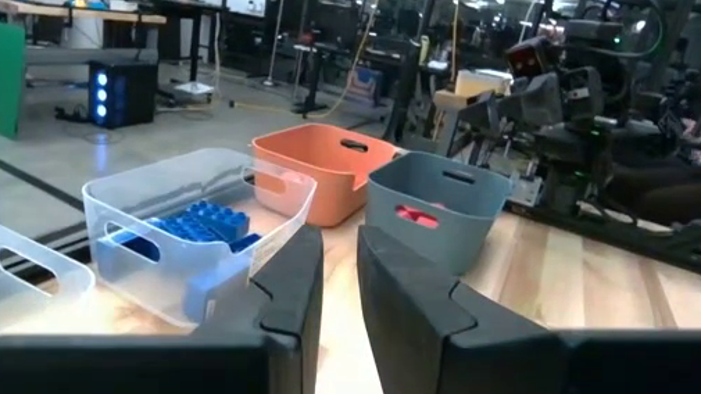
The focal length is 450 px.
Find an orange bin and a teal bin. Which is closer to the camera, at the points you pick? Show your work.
Orange bin: at (321, 150), depth ≈ 71.3 cm
Teal bin: at (440, 228), depth ≈ 46.9 cm
Compare the depths: 46.9 < 71.3
Closer: teal bin
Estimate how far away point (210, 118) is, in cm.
340.4
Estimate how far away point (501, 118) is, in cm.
61.6
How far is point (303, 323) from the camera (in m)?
0.062
